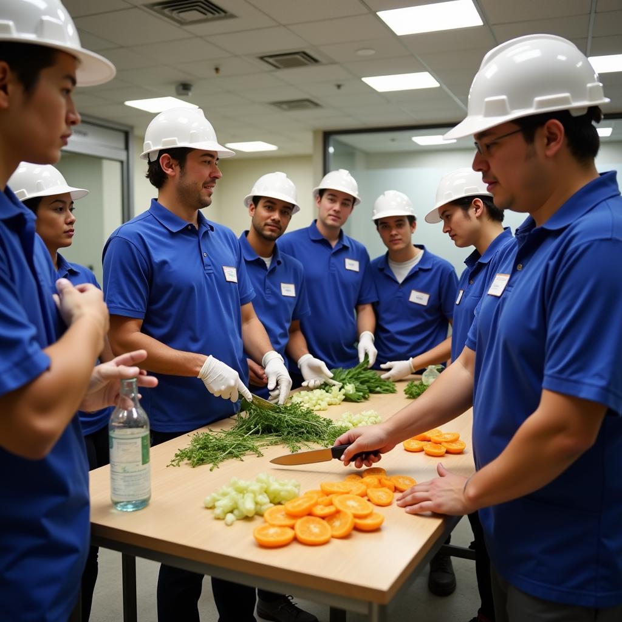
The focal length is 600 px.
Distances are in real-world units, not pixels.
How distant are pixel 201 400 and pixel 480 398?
1.24 meters

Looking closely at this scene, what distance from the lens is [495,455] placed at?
1.43 metres

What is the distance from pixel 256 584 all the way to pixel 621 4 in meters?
4.87

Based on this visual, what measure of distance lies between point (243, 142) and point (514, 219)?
4.88 meters

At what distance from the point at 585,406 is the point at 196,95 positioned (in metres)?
6.91

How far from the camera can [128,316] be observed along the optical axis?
224 centimetres

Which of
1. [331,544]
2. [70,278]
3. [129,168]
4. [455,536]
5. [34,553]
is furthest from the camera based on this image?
[129,168]

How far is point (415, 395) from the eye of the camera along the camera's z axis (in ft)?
9.96

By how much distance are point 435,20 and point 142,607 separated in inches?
182

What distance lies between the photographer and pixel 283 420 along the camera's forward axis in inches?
87.5

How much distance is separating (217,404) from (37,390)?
1.47 meters

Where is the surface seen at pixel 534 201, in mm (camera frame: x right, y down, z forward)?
(503, -245, 1356)

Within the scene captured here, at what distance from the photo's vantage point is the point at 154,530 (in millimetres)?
1426

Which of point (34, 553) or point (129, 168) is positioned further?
point (129, 168)

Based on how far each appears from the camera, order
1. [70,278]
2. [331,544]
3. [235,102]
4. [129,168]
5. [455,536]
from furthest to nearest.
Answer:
[129,168] > [235,102] > [455,536] > [70,278] > [331,544]

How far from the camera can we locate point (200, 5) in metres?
4.59

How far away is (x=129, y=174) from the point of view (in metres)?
9.12

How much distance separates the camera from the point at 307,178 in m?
12.0

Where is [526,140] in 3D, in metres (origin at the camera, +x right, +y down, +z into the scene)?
(0.47, -0.37, 1.30)

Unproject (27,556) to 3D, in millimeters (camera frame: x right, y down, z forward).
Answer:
(-514, 445, 1096)

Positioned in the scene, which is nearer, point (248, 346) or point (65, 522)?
point (65, 522)

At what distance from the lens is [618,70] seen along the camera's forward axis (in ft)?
19.7

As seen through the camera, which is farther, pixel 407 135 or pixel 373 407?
pixel 407 135
